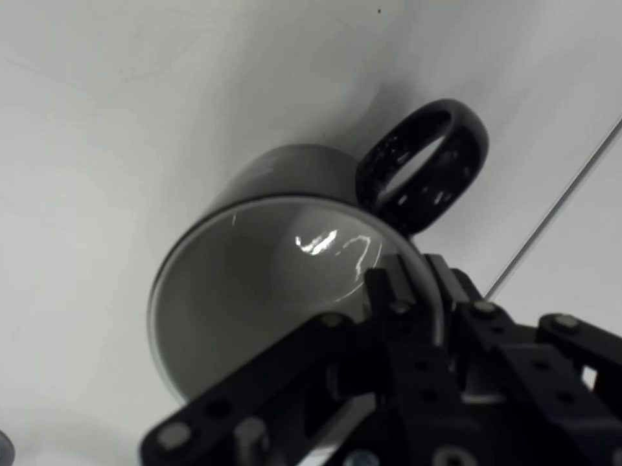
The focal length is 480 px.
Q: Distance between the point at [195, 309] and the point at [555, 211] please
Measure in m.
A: 0.164
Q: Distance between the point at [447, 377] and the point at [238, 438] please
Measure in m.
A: 0.042
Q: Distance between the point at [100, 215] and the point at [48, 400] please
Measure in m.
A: 0.120
